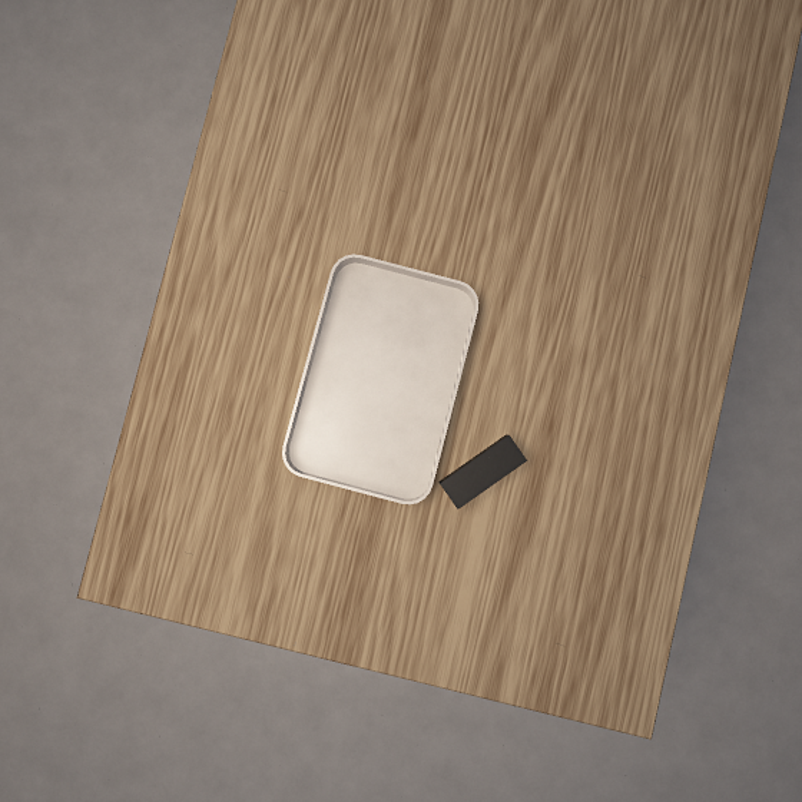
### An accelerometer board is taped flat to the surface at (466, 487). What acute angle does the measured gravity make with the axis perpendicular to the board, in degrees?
0 degrees.

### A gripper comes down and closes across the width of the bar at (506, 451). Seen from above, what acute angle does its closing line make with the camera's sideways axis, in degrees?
52 degrees.

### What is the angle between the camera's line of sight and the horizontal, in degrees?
87 degrees.

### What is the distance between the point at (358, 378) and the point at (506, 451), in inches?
6 inches.

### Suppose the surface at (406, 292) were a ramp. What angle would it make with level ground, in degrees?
0 degrees.

